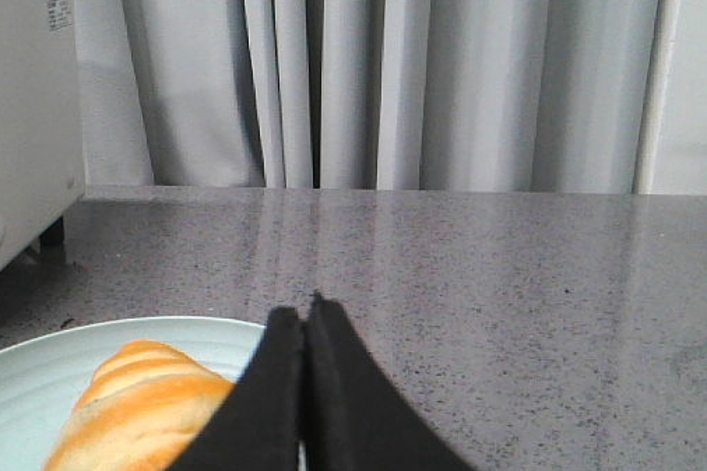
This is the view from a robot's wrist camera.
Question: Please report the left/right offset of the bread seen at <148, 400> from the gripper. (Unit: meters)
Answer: Around 0.06 m left.

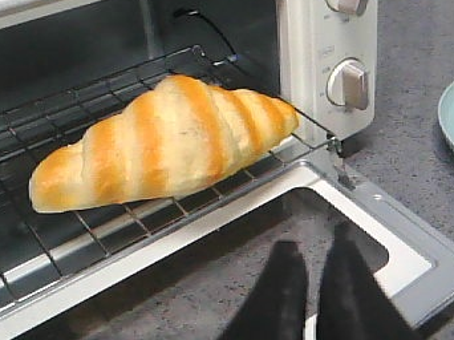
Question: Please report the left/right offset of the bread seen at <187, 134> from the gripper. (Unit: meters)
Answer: Around 0.06 m left.

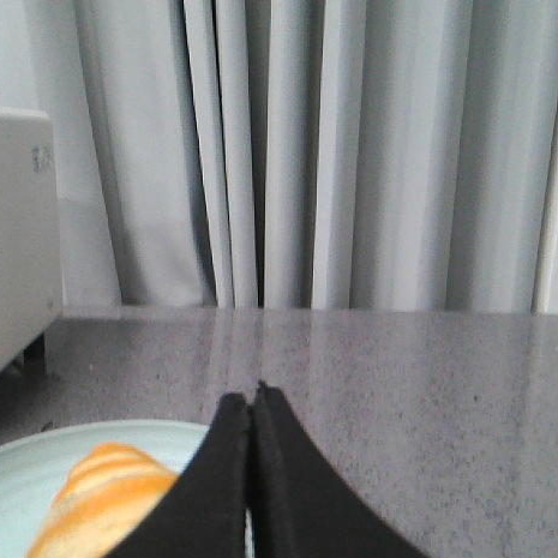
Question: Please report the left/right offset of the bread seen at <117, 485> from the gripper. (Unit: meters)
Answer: Around 0.06 m left.

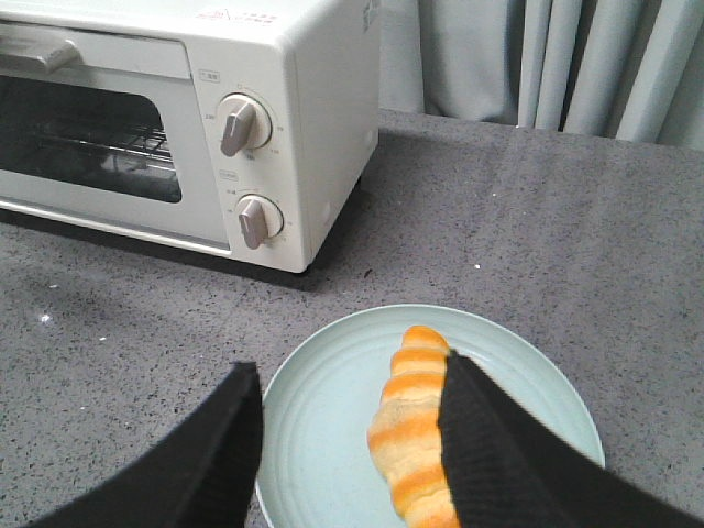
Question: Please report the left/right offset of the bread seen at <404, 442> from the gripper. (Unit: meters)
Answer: Around 0.03 m right.

